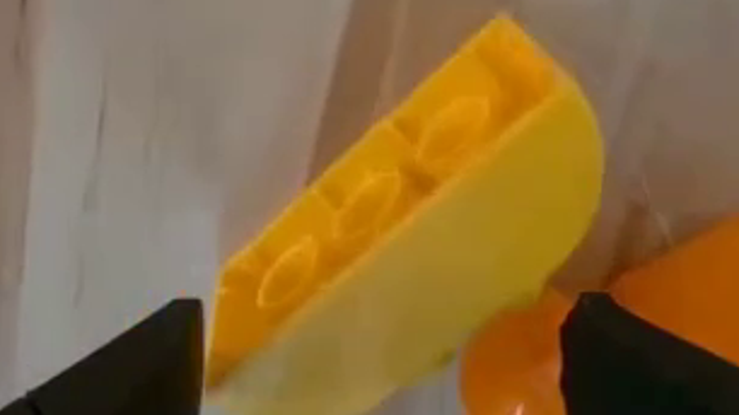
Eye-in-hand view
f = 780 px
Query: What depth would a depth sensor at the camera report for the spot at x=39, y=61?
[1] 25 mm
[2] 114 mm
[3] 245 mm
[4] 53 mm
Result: [2]
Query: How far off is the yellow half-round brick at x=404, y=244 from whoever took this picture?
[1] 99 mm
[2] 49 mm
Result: [1]
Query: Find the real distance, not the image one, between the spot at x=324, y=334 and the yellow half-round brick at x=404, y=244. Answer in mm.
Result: 17 mm
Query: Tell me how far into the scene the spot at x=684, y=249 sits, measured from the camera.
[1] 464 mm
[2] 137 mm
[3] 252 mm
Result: [2]
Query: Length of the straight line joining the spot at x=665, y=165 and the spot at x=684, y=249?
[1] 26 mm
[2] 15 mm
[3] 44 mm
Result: [2]
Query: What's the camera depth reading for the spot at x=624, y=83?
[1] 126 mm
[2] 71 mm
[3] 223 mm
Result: [1]
